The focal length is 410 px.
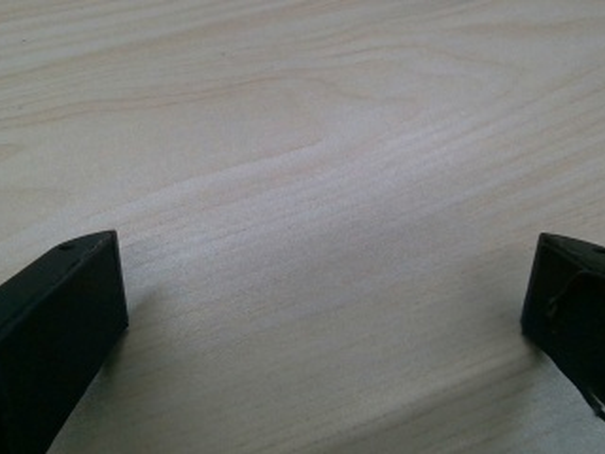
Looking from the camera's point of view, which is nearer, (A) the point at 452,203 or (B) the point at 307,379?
(B) the point at 307,379

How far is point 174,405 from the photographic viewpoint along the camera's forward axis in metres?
0.092

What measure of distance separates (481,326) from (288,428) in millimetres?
53

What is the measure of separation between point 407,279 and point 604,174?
70 mm

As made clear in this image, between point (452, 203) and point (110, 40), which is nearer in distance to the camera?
point (452, 203)

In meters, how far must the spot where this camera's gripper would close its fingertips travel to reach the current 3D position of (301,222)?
0.010

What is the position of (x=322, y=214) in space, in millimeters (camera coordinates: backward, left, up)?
(-114, -5, 3)

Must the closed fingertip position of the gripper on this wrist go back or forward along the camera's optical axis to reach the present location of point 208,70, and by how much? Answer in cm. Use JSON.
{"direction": "forward", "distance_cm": 2.2}

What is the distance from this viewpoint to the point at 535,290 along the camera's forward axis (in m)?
0.087

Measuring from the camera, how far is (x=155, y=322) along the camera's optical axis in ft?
0.327

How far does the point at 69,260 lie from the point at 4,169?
6.7cm

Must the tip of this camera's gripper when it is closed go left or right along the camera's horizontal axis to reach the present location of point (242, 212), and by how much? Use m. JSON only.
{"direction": "left", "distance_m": 0.023}

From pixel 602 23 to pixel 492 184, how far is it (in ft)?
0.288

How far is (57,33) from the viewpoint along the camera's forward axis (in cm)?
14.0

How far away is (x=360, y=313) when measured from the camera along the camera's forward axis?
4.05 inches

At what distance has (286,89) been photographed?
13.2 centimetres

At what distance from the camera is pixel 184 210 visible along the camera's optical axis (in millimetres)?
113

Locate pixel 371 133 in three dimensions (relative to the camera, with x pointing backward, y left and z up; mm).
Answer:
(-126, -21, 29)

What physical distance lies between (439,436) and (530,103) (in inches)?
4.16

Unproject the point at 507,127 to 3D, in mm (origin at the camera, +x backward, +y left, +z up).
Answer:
(-130, -64, 31)

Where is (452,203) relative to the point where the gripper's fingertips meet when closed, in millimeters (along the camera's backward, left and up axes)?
(-4, -36, 13)

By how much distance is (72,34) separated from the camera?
0.140 m

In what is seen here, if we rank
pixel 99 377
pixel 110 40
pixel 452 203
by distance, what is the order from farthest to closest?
pixel 110 40, pixel 452 203, pixel 99 377

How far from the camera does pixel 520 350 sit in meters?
0.101

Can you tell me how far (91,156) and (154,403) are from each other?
73 millimetres

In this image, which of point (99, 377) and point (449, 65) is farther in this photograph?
point (449, 65)

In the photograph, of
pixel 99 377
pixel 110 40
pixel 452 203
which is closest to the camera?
pixel 99 377
